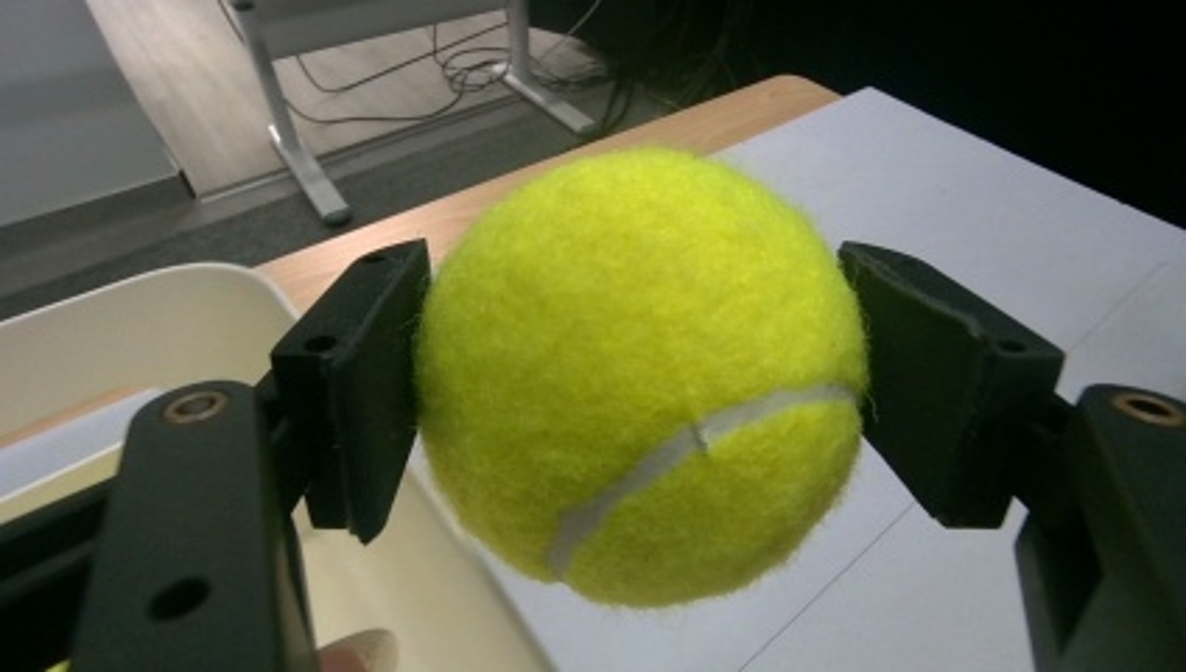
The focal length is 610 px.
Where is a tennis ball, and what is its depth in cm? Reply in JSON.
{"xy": [639, 345], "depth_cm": 5.8}
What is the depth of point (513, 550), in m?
0.07
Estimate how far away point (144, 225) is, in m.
1.49
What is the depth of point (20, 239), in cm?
139.5
